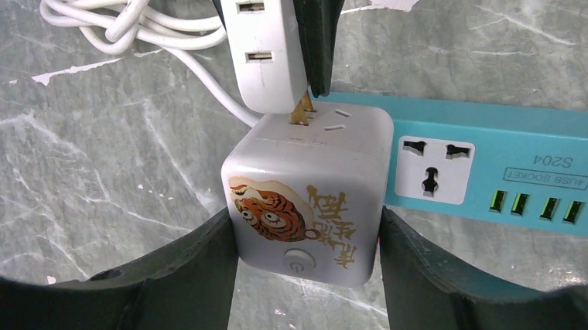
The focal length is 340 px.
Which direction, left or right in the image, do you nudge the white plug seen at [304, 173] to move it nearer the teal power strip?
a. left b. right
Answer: b
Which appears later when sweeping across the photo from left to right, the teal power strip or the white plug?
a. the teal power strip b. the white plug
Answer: a
